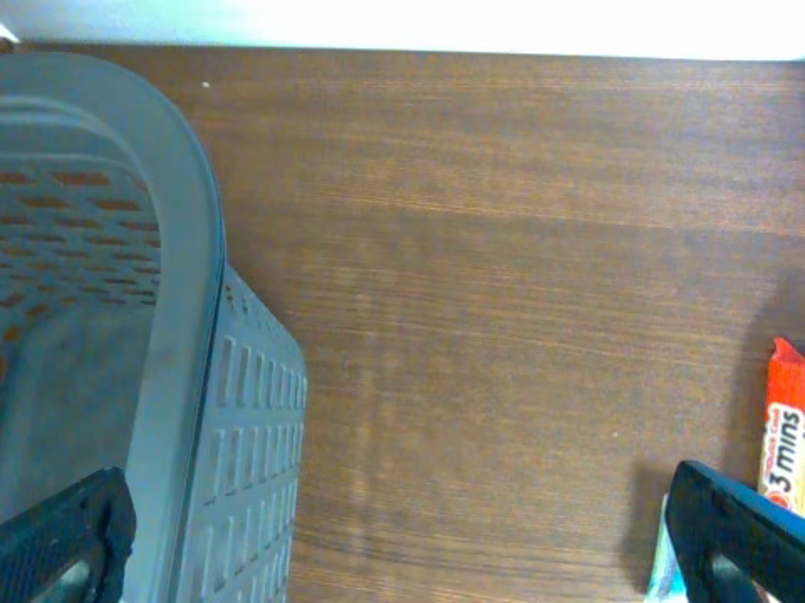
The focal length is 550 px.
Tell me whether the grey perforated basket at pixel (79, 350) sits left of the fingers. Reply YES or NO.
YES
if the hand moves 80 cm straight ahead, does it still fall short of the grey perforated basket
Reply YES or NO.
NO
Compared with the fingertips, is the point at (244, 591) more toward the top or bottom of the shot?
bottom
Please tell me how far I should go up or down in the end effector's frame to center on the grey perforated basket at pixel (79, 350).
down: 15.5 cm
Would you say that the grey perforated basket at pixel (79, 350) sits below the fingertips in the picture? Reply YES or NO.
NO
